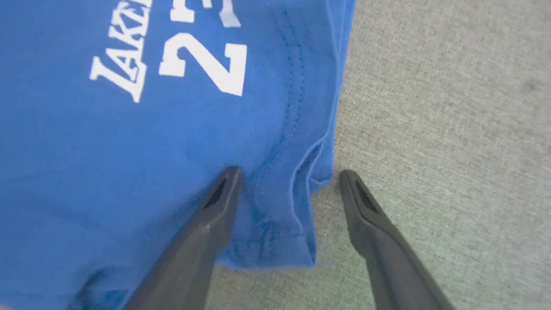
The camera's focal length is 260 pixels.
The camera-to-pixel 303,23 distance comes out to 0.089 m.
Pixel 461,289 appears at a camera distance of 0.096 m.
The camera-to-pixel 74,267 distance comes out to 0.087 m.
